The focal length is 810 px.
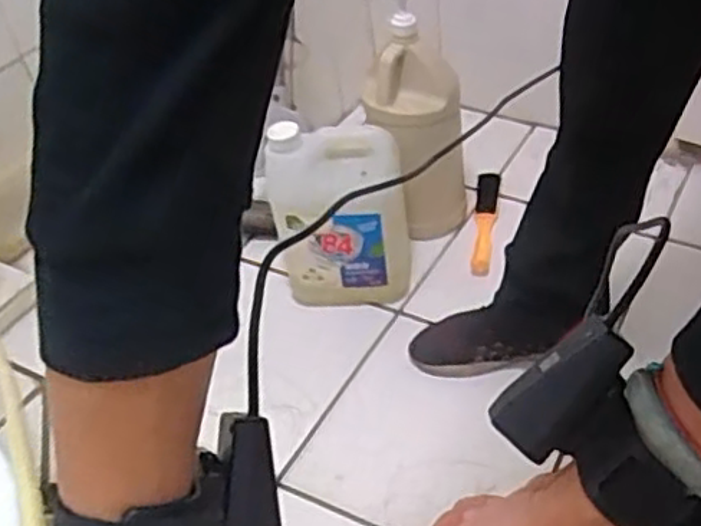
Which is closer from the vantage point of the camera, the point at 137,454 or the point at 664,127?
the point at 137,454

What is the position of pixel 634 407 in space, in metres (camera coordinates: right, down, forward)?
(0.126, 0.064, 0.349)

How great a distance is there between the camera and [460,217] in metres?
1.309

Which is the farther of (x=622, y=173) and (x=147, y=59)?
(x=622, y=173)

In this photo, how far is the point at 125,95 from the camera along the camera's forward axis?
0.919 feet

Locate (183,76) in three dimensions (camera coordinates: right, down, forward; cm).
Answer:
(-5.4, -6.2, 27.9)

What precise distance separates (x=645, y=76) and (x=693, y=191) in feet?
2.185

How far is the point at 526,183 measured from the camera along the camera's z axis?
1396 millimetres

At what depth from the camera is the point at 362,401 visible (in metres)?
1.083

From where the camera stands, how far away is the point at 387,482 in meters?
0.998

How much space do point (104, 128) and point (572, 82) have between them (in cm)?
57.0

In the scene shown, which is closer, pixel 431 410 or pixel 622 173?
pixel 622 173

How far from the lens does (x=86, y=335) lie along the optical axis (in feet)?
0.982

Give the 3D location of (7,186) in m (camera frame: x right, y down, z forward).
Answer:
(-0.498, -0.116, 1.302)

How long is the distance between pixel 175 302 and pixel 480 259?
965 millimetres

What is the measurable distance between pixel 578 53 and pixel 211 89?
53.0 centimetres

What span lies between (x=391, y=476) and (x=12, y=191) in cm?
74.5

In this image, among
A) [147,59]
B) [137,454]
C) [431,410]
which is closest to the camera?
[147,59]

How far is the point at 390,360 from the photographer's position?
112.4 cm

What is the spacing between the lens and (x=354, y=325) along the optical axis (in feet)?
3.797

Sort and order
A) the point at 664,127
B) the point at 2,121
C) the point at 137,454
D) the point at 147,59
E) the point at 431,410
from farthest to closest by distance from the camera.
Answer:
the point at 2,121, the point at 431,410, the point at 664,127, the point at 137,454, the point at 147,59

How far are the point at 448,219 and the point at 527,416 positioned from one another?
944 millimetres

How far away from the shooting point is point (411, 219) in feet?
4.114
